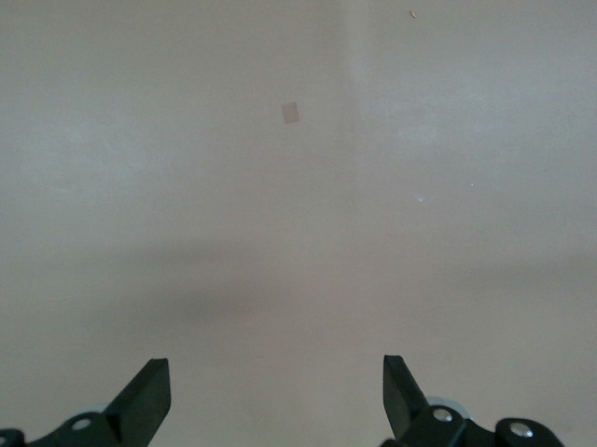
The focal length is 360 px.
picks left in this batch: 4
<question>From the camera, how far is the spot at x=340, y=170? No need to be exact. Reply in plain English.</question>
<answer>Along the camera's viewing axis, the spot at x=340, y=170 is 569 mm out.</answer>
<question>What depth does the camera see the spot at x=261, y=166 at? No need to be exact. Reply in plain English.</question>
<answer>Looking through the camera, the spot at x=261, y=166 is about 571 mm away.</answer>
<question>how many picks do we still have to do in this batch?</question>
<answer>There are 4 picks left in this batch.</answer>
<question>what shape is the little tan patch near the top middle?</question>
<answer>Roughly square</answer>
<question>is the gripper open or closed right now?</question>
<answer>It's open, with a wide gap between the two black fingers.</answer>
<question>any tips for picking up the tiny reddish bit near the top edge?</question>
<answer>It's tiny, so line up carefully and close the fingertips slowly right at the surface.</answer>
